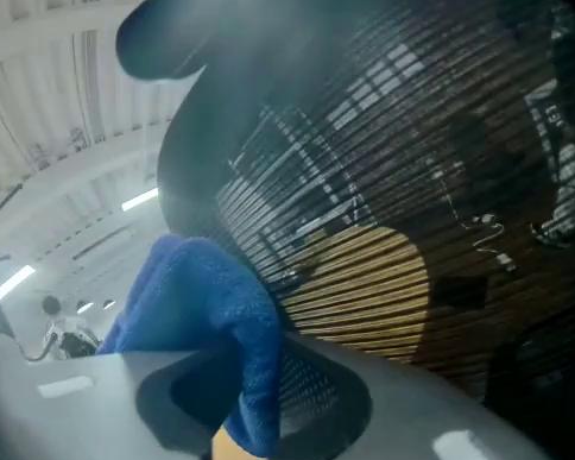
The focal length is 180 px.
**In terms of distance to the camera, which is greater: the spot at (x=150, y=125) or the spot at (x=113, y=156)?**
It would be the spot at (x=150, y=125).

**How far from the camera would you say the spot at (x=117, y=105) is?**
Somewhere near 1.22 m.

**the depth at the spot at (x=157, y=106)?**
I'd say 1.69 m.

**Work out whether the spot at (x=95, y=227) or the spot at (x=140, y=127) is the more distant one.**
It's the spot at (x=95, y=227).

